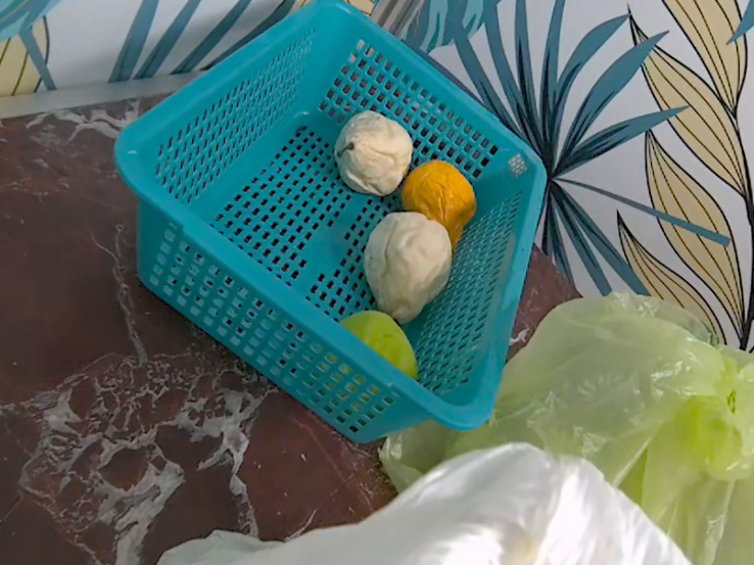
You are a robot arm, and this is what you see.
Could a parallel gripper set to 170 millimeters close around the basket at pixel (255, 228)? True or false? False
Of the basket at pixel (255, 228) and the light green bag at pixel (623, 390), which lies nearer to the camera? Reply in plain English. In the depth comparison of the basket at pixel (255, 228) and the light green bag at pixel (623, 390), the closer one is the light green bag.
